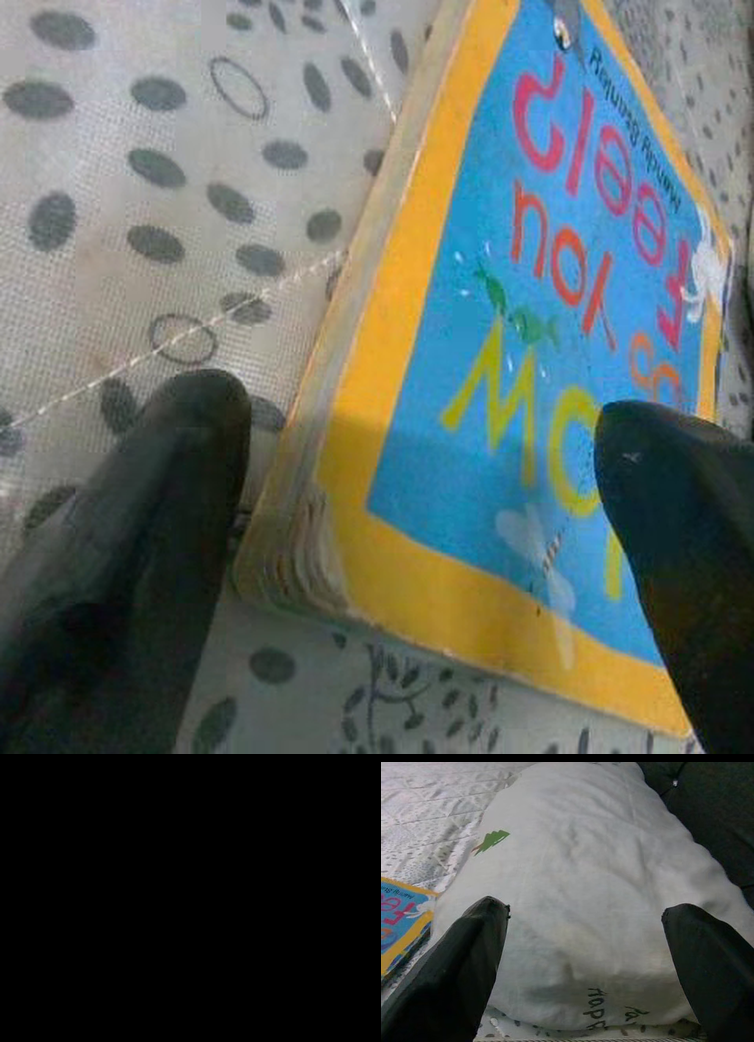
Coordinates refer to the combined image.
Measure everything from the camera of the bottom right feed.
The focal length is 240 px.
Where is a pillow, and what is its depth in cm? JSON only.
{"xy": [596, 849], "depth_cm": 23.2}
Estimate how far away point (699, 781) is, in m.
0.353
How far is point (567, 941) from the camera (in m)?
0.197
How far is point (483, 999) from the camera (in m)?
0.077
